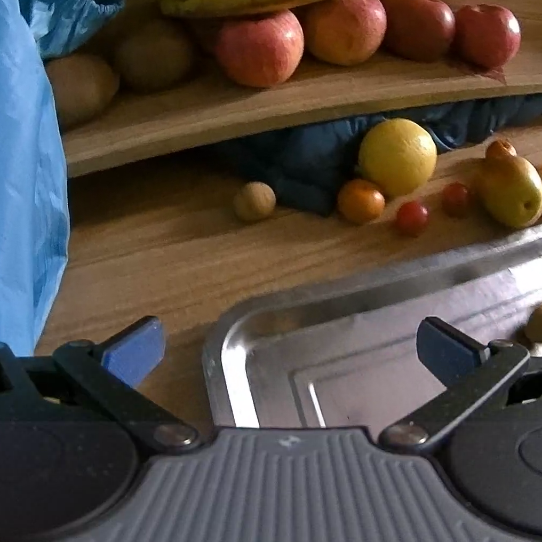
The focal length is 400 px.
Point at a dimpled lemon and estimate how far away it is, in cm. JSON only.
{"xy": [398, 153], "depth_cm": 26.4}
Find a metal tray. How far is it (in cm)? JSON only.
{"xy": [324, 353], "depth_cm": 21.6}
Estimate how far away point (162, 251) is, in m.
0.260
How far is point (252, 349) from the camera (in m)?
0.215
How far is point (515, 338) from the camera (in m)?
0.220
